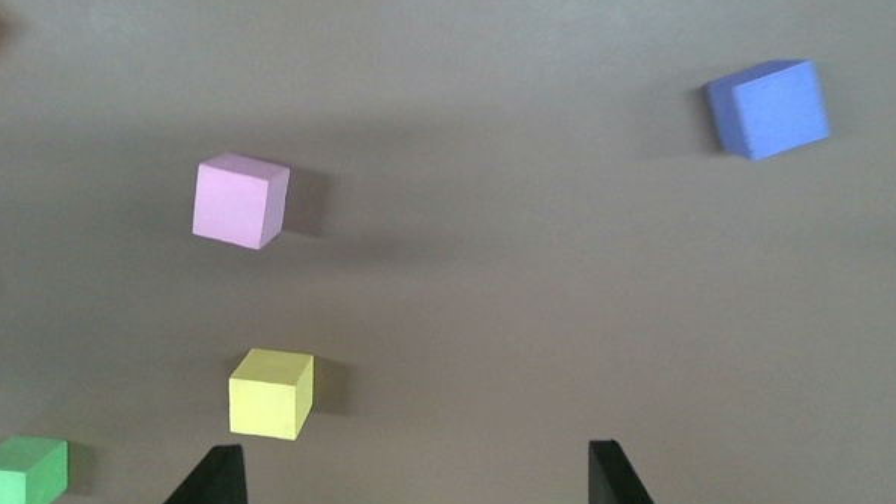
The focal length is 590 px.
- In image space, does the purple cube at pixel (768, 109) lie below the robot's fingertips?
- No.
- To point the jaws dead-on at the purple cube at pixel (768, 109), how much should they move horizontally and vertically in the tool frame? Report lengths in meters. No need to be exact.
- It's 0.25m right and 0.12m up in the gripper's frame.
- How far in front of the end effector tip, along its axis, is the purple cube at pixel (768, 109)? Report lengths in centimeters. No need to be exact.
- It's 29cm.
